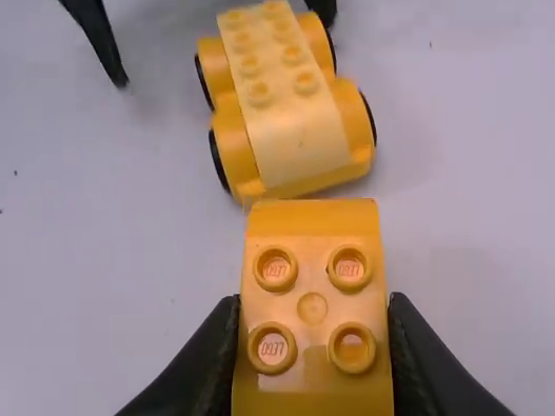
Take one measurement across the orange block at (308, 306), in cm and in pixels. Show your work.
Real size: about 3.1 cm
Opposite edges: (240, 306), (387, 306)
Size in the image = 387 - 240 = 147 px
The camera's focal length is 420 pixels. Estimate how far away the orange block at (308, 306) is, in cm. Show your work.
Distance from the camera = focal length * real size / size in the image = 420 * 3.1 / 147 = 8.9 cm
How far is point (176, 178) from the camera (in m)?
0.175
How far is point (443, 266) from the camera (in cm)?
14.1
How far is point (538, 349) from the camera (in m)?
0.123
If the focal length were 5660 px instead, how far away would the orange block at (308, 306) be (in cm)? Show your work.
Distance from the camera = focal length * real size / size in the image = 5660 * 3.1 / 147 = 119.4 cm
